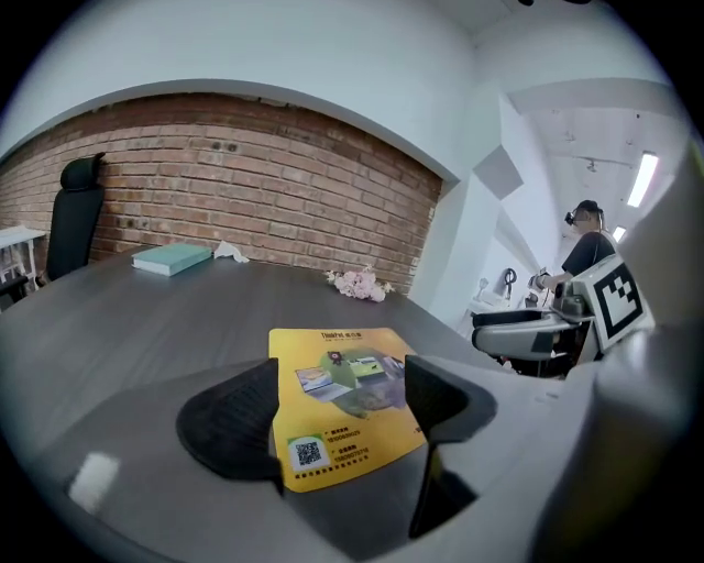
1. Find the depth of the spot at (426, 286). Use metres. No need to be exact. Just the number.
0.91
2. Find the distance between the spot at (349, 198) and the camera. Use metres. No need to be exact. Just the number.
0.71
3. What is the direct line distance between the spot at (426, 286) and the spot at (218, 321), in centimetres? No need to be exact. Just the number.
95
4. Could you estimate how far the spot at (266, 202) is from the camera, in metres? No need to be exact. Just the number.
0.59
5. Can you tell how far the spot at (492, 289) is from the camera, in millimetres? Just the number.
1557
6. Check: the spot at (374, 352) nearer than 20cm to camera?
No
